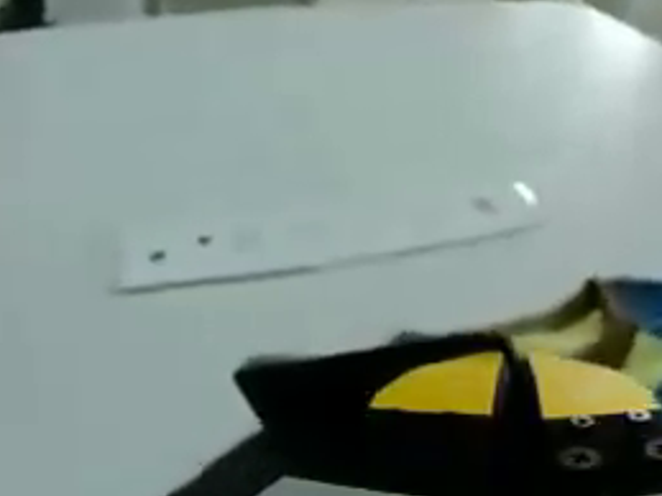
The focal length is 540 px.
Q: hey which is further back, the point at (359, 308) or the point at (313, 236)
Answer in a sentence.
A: In this photo, of the point at (359, 308) and the point at (313, 236), the more distant one is the point at (313, 236).
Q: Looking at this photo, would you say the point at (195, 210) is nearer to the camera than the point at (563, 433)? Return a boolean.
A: False
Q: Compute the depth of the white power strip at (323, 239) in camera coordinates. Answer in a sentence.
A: The camera is separated from the white power strip at (323, 239) by 35.2cm.
